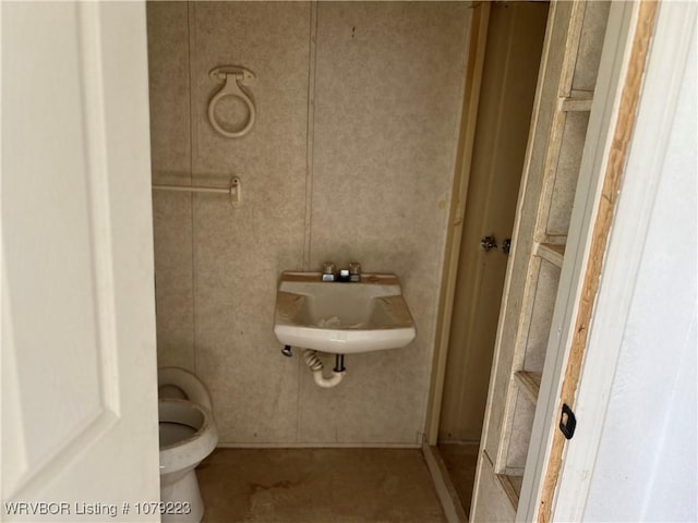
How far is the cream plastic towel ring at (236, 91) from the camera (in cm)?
200.4
